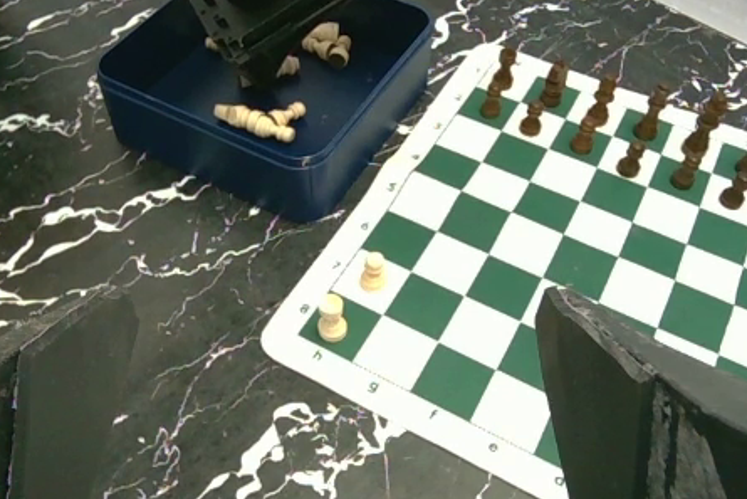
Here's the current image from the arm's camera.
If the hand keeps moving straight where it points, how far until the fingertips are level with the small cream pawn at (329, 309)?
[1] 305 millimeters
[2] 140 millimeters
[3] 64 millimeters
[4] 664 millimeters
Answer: 2
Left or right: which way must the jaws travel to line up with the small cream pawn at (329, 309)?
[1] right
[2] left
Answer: 2
